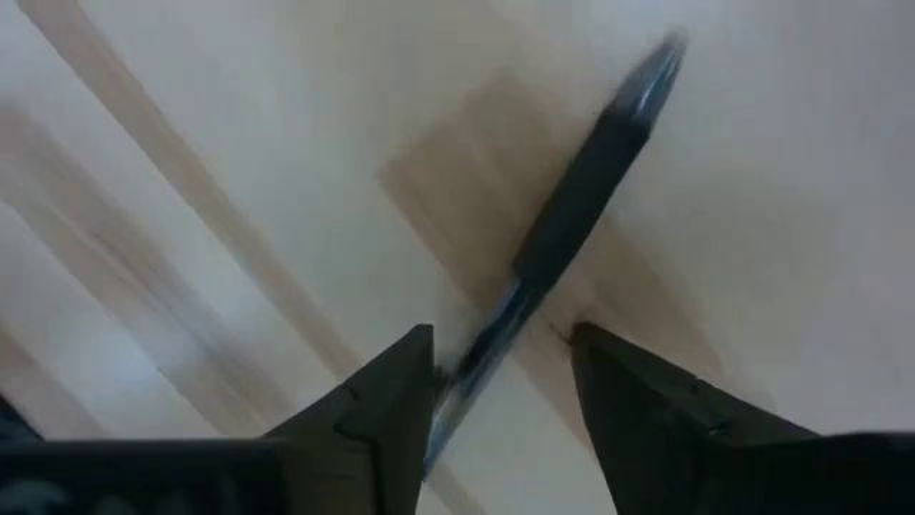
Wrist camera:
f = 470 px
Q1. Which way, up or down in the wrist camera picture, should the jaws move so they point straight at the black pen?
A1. up

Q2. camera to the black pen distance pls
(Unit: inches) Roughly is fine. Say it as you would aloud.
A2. four inches

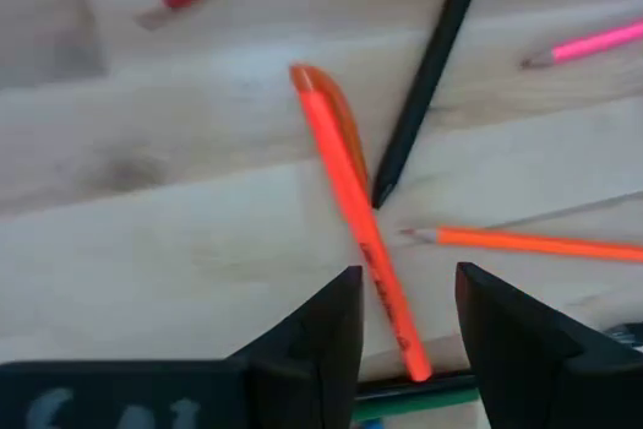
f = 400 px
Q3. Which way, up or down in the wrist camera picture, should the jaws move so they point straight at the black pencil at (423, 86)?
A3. up

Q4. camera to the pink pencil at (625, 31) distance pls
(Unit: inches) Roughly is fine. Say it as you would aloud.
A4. seven inches

